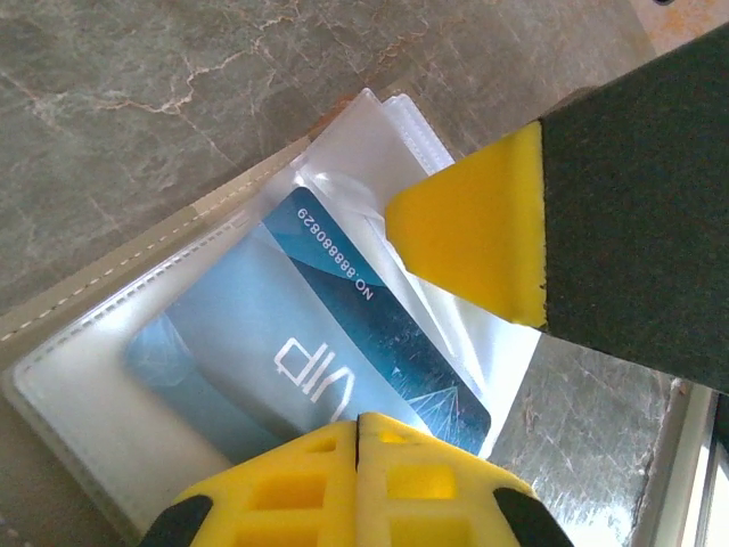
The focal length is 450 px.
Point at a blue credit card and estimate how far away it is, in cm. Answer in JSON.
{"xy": [289, 341], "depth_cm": 9.4}
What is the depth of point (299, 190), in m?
0.102
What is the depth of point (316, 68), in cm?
14.0
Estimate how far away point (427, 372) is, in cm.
11.3
